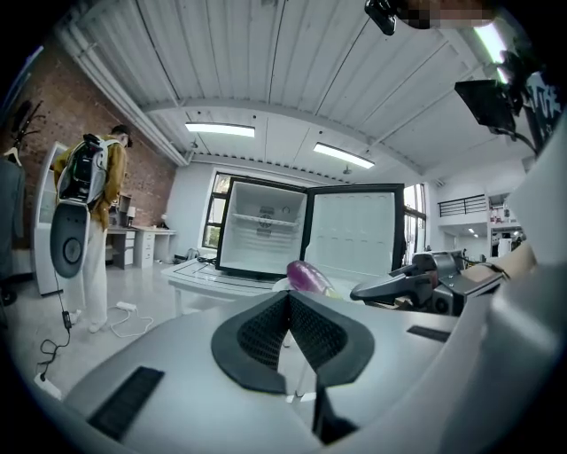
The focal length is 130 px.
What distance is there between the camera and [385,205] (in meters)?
0.44

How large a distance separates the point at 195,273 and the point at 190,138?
3.44 meters

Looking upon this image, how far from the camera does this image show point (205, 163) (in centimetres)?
319.6

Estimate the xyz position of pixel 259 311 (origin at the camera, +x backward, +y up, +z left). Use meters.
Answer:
(-0.073, -0.053, 0.016)

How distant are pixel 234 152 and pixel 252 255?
3238 millimetres

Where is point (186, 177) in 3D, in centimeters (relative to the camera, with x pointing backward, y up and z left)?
(-308.0, 133.5, 270.3)

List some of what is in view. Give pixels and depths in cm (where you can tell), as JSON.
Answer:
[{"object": "fridge", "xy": [261, 226], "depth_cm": 84.1}, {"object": "eggplant", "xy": [306, 275]}]

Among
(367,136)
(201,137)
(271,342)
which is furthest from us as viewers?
(201,137)

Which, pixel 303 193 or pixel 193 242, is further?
pixel 193 242

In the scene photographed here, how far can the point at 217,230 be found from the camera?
337.5 cm

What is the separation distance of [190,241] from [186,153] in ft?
7.90

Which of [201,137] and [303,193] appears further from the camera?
[201,137]

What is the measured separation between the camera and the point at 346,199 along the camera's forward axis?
0.54 meters

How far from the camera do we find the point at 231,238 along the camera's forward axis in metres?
0.72

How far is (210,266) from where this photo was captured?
0.68m

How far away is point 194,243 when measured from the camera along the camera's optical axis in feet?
10.14

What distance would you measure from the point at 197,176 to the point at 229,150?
1.17 meters

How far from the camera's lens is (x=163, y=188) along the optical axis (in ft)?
8.67
